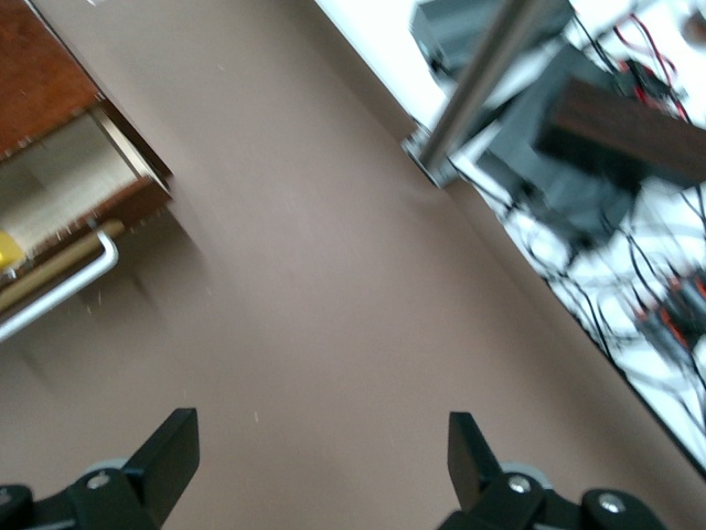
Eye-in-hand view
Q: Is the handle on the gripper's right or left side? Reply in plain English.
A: The handle? left.
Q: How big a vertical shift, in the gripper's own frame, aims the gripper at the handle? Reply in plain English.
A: 3.0 cm up relative to the gripper axis.
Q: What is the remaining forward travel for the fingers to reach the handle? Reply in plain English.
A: 30.2 cm from the fingertips.
